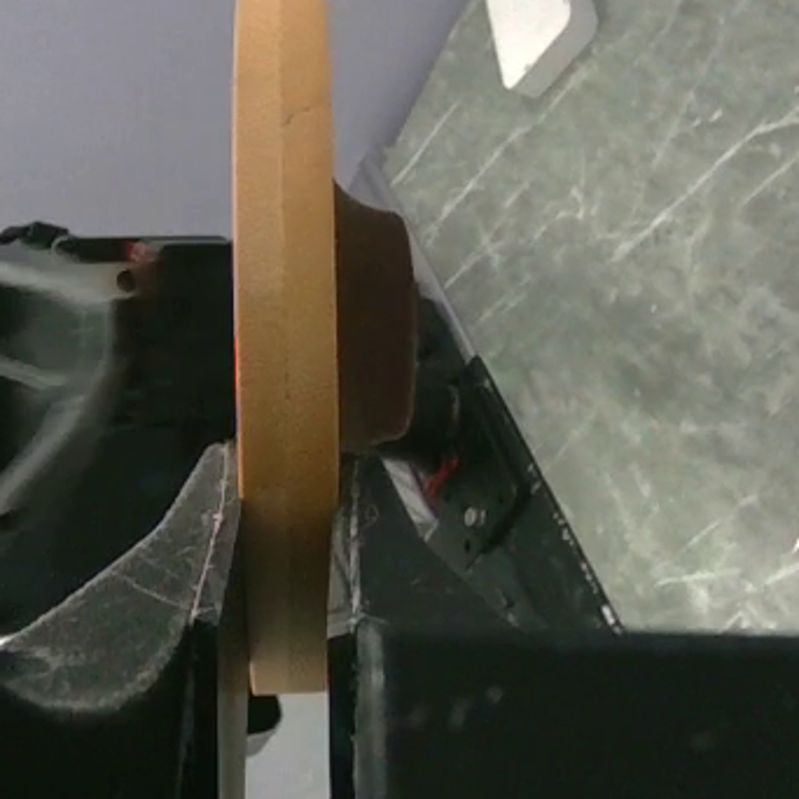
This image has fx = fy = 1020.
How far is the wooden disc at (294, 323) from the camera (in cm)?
11.9
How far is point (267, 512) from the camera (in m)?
0.11
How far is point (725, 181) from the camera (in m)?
0.50
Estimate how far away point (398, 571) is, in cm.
9.5
